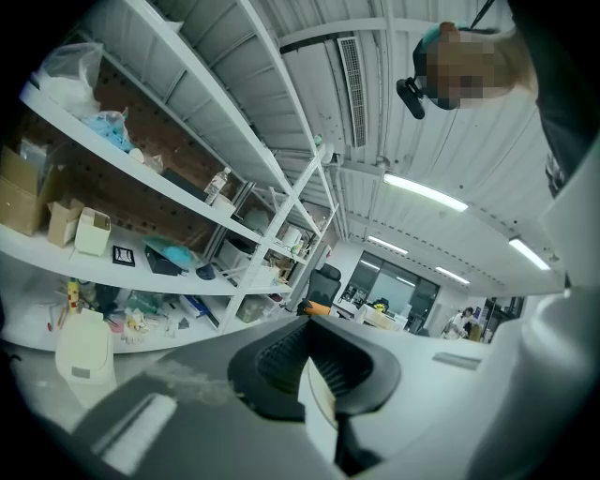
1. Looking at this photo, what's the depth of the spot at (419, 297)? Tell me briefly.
The spot at (419, 297) lies at roughly 410.3 cm from the camera.
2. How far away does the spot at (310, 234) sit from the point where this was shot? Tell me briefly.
The spot at (310, 234) lies at roughly 242.9 cm from the camera.
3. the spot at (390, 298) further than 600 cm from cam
No
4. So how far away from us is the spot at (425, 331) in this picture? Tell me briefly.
In this image, the depth of the spot at (425, 331) is roughly 291.5 cm.
